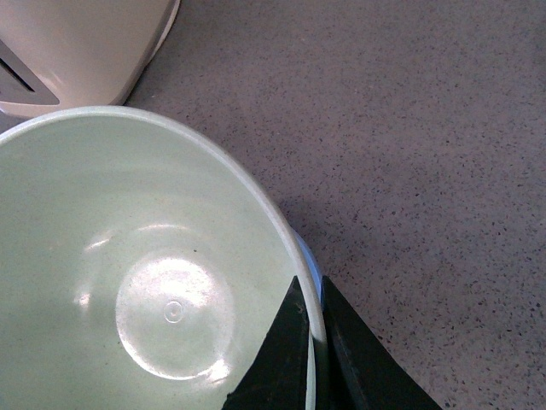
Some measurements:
How far back from the lens is pixel [400, 73]? Measure in centimeters. Answer: 32.6 cm
For pixel [65, 248] and pixel [408, 79], whose distance to the camera is larger? Answer: pixel [408, 79]
depth check: pixel [366, 243] vs pixel [142, 246], which is farther Answer: pixel [366, 243]
For this image, is pixel [57, 336] less than 8 cm away from the camera? True or false? Answer: false
Give an estimate of the distance between pixel [400, 73] and pixel [65, 248]. Measure in centimeters. Answer: 31.6 cm
Work out how far pixel [210, 248] is from the camera's viewpoint. Measure in centimeters. Answer: 13.8 cm
